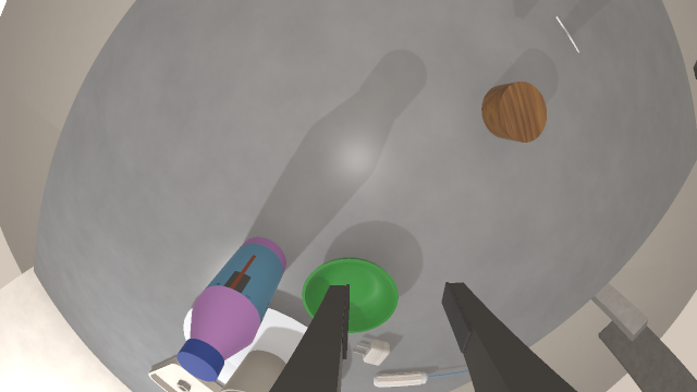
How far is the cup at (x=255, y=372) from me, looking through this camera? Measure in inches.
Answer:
10.2 inches
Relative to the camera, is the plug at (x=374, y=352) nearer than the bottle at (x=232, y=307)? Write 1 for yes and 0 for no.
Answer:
0
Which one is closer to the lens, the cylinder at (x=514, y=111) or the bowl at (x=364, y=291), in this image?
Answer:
The cylinder
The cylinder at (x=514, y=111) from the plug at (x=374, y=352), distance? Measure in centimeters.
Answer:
29.0 centimeters
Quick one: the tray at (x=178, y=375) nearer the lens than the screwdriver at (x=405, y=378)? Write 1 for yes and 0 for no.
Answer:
0
